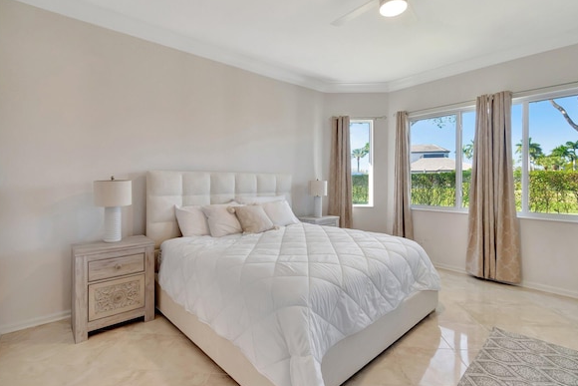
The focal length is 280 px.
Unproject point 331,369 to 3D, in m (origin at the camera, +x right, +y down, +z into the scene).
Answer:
(0.23, 0.96, 1.57)

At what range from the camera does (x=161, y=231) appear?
2.84 metres

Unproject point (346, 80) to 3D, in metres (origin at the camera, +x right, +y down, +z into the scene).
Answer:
(0.92, -1.80, 4.48)

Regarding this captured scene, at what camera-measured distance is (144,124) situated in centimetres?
289

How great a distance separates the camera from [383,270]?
195 cm

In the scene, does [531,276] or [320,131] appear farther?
[320,131]

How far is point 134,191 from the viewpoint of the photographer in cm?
284

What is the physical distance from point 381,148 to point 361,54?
1642 millimetres

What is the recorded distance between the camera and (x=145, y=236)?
275 cm

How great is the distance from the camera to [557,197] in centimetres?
323

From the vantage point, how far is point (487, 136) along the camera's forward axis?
3.50 metres

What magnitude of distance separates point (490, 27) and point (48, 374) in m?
4.66

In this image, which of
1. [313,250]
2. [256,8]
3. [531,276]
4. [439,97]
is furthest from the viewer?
[439,97]

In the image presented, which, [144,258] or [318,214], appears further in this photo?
[318,214]

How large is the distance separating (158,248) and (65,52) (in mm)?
1924

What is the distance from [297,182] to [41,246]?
307 centimetres

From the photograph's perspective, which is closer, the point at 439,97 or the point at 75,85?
the point at 75,85

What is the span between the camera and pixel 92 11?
253cm

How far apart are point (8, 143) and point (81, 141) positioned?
1.53 feet

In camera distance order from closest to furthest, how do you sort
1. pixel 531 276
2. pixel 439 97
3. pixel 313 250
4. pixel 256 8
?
1. pixel 313 250
2. pixel 256 8
3. pixel 531 276
4. pixel 439 97

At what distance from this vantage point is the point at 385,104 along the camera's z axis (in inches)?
183

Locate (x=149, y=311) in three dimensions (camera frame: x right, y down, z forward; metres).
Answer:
(-1.20, 1.02, 2.48)

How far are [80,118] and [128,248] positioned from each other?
126 centimetres
